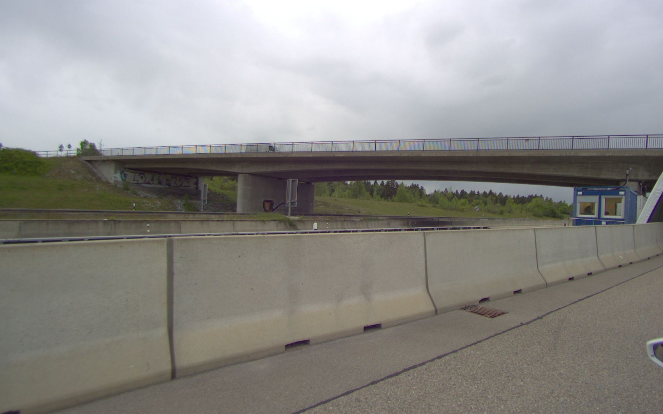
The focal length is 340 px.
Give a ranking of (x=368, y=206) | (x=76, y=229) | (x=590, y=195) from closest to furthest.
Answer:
(x=76, y=229), (x=590, y=195), (x=368, y=206)

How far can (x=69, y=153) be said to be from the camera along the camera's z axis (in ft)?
182

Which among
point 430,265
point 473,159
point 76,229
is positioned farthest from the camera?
point 473,159

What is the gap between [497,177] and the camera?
3858cm

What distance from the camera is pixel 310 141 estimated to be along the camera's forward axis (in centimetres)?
3924

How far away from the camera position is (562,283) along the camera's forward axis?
7.12 metres

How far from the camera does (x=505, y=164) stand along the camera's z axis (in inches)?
1301

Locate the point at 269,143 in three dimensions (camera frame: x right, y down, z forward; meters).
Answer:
(-7.49, -7.46, 41.58)

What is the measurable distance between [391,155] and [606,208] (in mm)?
18150

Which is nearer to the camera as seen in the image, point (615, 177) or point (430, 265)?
point (430, 265)

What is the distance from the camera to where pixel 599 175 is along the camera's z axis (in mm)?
30192

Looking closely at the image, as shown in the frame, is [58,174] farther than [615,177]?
Yes

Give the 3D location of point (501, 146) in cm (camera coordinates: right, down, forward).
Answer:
(1569, -537, 3157)

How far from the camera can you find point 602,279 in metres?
7.65

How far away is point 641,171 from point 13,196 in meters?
56.5

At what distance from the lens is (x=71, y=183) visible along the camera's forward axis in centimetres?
4710

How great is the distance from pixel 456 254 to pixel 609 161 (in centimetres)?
3349

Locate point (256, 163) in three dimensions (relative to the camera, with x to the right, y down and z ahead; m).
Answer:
(-9.77, -5.44, 44.50)

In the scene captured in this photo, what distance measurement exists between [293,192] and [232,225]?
20.3ft

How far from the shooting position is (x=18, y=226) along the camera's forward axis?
50.4 ft

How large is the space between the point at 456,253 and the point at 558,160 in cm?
3234

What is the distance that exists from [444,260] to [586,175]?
3303 centimetres

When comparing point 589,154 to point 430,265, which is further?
point 589,154
